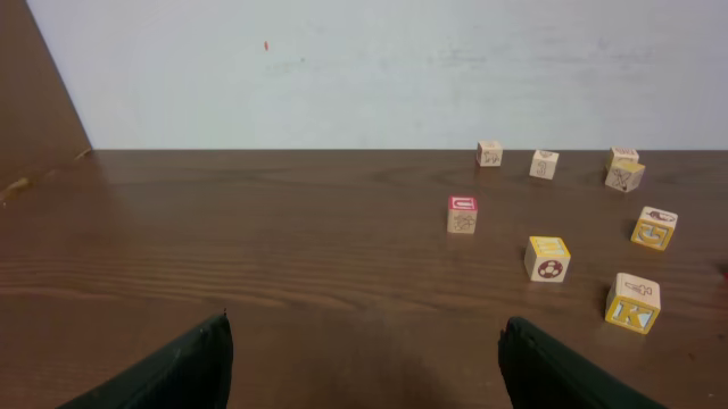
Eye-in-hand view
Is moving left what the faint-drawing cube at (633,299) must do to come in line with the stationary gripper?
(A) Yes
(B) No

A

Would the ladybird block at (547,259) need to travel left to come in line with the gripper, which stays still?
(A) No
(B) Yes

B

